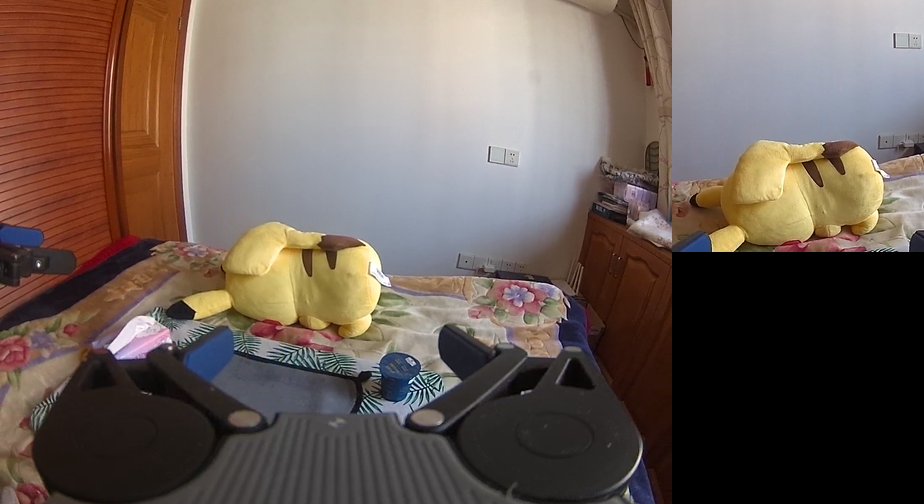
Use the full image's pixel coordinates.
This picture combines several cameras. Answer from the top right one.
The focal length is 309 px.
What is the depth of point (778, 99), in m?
1.558
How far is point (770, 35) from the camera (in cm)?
142.5
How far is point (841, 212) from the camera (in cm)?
67.5
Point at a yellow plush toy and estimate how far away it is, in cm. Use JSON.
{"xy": [801, 194], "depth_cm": 65.8}
